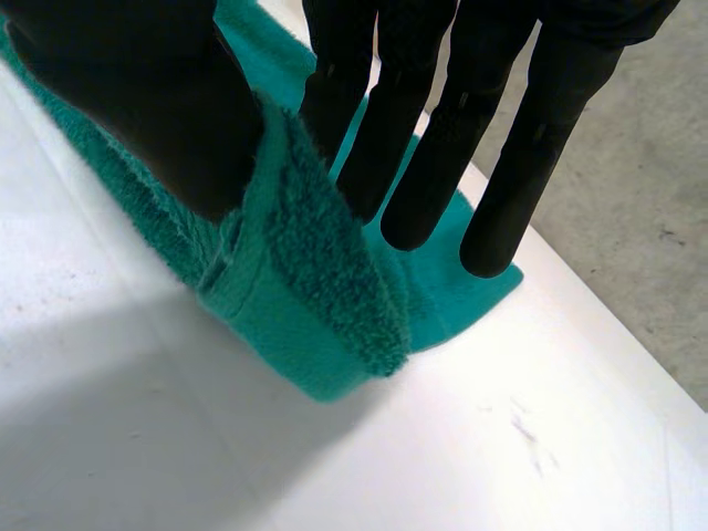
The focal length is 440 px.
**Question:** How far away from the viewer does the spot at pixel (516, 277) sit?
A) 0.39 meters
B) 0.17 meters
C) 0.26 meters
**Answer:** A)

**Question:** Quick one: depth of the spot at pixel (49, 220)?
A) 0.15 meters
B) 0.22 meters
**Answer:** A)

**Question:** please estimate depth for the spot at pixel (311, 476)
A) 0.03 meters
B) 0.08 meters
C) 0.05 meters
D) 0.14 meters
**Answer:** D)

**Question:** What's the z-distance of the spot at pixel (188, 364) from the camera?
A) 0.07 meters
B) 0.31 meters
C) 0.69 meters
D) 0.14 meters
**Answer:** D)

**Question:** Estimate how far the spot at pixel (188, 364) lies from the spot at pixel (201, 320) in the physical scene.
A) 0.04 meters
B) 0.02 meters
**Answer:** B)

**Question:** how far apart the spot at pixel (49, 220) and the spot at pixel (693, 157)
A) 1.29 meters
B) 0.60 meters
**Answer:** B)

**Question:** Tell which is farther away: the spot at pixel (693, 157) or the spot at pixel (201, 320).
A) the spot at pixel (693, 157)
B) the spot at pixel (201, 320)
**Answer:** A)

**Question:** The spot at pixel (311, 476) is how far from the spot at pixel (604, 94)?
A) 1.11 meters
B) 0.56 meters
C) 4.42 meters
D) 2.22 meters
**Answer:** B)

